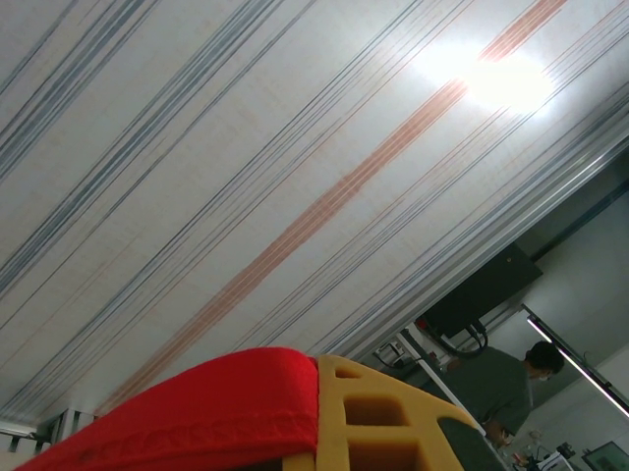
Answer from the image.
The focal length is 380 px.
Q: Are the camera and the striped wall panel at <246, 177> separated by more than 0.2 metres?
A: yes
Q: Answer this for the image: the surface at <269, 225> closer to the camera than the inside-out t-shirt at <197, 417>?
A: no
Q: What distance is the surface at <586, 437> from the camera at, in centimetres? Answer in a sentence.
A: Seen from the camera, the surface at <586, 437> lies at a depth of 306 centimetres.
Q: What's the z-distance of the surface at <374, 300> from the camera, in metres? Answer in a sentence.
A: From the lens, the surface at <374, 300> is about 0.64 metres away.
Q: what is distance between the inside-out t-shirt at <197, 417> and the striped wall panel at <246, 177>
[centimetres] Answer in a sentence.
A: A string stretched from the inside-out t-shirt at <197, 417> to the striped wall panel at <246, 177> would measure 41 centimetres.
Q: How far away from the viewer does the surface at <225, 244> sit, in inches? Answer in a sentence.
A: The distance between the lens and the surface at <225, 244> is 19 inches.
